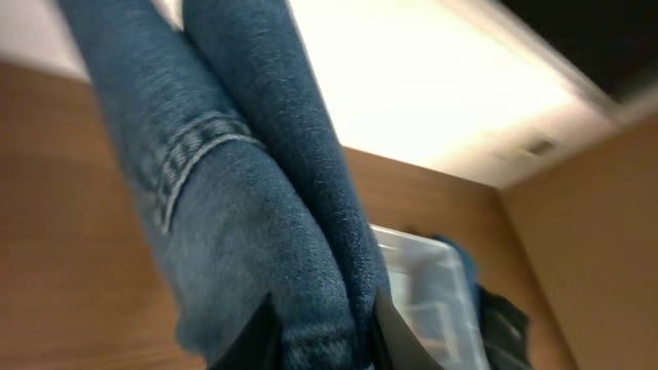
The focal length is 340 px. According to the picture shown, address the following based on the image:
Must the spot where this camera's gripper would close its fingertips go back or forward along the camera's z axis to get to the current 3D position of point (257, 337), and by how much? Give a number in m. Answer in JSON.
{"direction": "back", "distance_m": 0.030}

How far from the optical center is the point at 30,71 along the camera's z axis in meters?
0.47

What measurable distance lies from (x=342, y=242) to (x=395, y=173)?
771mm

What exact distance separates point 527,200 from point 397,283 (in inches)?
27.90

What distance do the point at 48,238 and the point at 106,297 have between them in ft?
0.31

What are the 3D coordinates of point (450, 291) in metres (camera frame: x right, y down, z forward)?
(0.204, 0.178, 0.562)

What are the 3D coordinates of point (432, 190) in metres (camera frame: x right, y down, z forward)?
(0.277, 0.013, 0.908)

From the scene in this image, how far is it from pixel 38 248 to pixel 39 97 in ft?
0.73

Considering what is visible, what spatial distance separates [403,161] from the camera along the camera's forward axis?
0.90 metres

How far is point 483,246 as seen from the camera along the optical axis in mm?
920

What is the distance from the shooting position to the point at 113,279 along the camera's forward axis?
40.3 cm

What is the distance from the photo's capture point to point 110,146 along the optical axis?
478 mm

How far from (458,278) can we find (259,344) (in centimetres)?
56.9

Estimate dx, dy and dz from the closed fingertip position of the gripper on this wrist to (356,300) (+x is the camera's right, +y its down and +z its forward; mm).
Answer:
(8, -4, -10)

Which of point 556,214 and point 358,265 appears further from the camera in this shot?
point 556,214

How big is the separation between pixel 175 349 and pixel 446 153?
29.87 inches

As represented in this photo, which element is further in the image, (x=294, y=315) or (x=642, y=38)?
(x=642, y=38)

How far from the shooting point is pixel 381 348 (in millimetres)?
65

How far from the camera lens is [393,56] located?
0.59 meters

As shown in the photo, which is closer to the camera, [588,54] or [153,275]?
[153,275]

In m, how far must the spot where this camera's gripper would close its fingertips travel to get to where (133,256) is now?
0.42

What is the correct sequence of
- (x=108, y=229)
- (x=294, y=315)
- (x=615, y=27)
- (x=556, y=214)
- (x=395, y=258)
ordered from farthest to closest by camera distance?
(x=556, y=214)
(x=615, y=27)
(x=395, y=258)
(x=108, y=229)
(x=294, y=315)

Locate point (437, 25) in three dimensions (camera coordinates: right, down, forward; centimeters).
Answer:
(17.9, -26.9, 55.4)

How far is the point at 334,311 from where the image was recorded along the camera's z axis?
79 mm

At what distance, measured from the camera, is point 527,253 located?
1050mm

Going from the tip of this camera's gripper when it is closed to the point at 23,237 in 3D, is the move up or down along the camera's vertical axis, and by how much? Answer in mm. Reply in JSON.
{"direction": "down", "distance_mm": 25}

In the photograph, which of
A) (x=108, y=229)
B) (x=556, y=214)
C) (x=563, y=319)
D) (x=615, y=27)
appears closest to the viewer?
(x=108, y=229)
